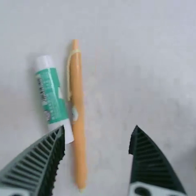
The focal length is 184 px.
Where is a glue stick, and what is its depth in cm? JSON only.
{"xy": [51, 100], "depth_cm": 16.8}
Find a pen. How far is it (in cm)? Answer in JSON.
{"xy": [77, 114], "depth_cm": 18.3}
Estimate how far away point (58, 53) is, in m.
0.19
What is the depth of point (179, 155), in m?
0.19
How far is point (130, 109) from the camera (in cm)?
19.3
